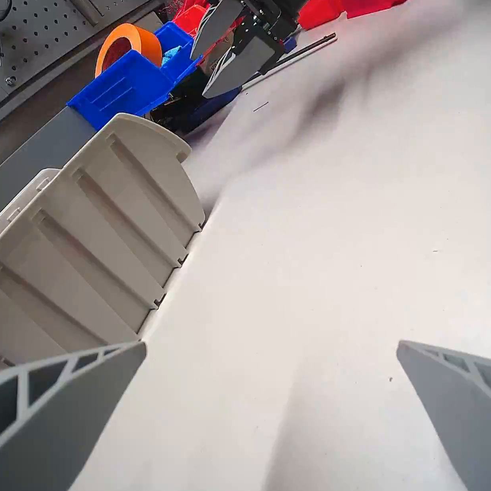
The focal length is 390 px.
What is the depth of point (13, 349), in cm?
21.6
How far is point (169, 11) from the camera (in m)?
0.831
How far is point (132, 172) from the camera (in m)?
0.310
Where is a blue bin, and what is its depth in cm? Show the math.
Position in the image: (130, 86)
Edges: (120, 58), (157, 105)
Apparent size = sqrt((157 - 120)^2 + (105 - 58)^2) = 60 px
True size: about 7.6 cm
Depth = focal length * true size / apparent size = 390 * 7.6 / 60 = 49.4 cm
